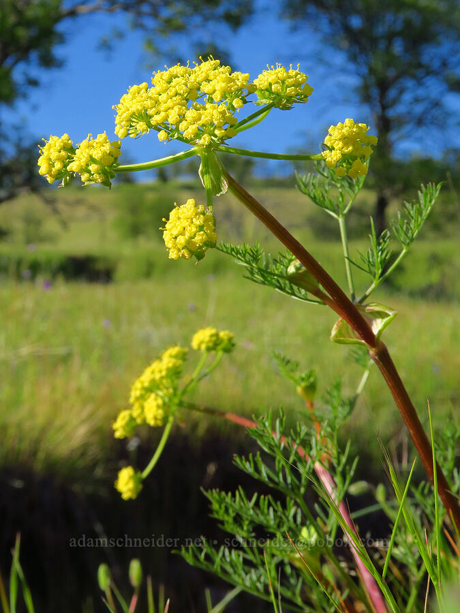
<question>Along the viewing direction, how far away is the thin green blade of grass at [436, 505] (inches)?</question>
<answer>5.6 in</answer>
